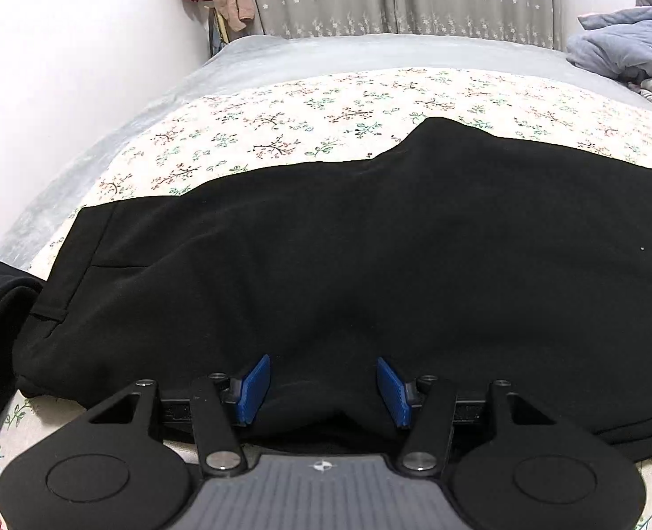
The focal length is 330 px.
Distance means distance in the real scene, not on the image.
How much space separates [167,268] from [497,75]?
63.1cm

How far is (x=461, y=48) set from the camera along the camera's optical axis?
0.763 meters

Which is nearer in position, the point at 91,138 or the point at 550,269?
the point at 550,269

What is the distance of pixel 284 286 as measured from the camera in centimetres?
17.4

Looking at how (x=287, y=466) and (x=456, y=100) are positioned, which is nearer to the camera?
(x=287, y=466)

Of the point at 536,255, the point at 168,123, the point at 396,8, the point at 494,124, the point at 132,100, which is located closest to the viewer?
the point at 536,255

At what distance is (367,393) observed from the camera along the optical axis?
13.0 centimetres

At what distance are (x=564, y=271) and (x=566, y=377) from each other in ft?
0.234

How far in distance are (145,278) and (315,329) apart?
0.102 m

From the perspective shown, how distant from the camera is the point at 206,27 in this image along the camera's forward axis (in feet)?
5.871

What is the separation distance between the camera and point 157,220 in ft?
0.726

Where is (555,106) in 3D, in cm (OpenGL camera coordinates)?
(34.6, 24.9, -37.6)

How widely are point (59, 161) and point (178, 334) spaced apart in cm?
124.8

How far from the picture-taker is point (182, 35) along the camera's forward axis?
5.200 ft

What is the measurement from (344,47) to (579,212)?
2.893ft

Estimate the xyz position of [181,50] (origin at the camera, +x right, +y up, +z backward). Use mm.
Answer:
(-871, 1329, -1588)

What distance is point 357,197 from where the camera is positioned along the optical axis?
22.0 centimetres

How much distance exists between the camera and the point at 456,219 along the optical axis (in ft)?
0.640

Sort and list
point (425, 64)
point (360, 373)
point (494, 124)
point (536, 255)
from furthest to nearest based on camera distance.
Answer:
1. point (425, 64)
2. point (494, 124)
3. point (536, 255)
4. point (360, 373)

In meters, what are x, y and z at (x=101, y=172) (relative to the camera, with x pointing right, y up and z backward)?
(-0.310, 0.135, -0.374)

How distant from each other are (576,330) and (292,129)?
0.341 meters

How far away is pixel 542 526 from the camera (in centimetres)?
3.3

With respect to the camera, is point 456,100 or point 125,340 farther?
point 456,100
